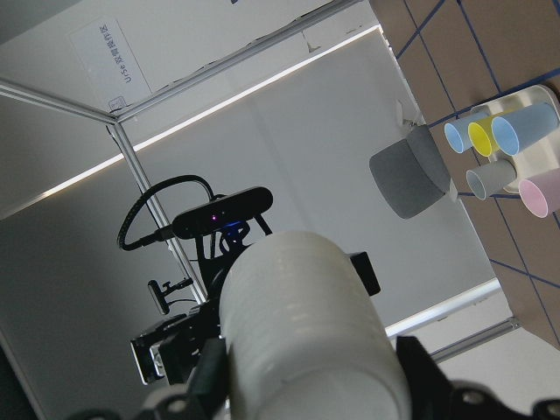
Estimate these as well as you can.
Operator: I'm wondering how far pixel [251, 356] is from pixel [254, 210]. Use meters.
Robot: roughly 0.222 m
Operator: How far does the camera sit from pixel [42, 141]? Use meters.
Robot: It's about 2.325 m away.
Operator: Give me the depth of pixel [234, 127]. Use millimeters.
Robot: The camera is 2325 mm from pixel [234, 127].
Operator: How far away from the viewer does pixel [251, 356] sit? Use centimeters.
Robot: 12.2 cm from the camera.
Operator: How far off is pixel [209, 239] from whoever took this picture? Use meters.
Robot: The camera is 0.335 m from pixel [209, 239].
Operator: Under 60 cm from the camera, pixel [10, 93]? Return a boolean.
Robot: false
